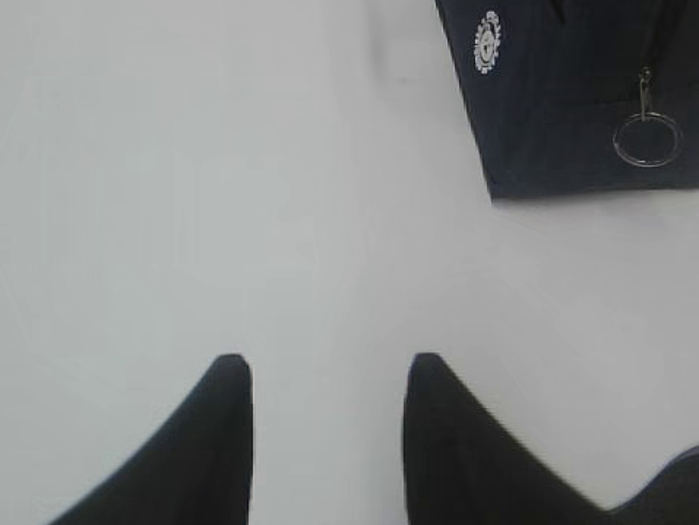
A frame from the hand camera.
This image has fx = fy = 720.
Query: Is the camera closer to pixel (x=670, y=325) than to the white table at (x=168, y=152)? True or false?
Result: true
Query: Does the small round white logo at (x=487, y=43) sit beyond the 600 mm mark from the camera? True or false?
Result: false
Query: Which has the lower depth value, pixel (x=63, y=414) or pixel (x=228, y=117)? Answer in a sentence.
Result: Pixel (x=63, y=414) is the nearer one.
Query: camera to pixel (x=28, y=47) longer than camera to pixel (x=54, y=182)? True or false?
Result: true
Query: distance from camera to pixel (x=136, y=240) (mm)? Answer in a sentence.
Result: It's about 360 mm away.
Query: Please tell me the depth of pixel (x=215, y=116) as seen from the camera. Measure in mm. Tell me briefly.
Result: 409 mm.
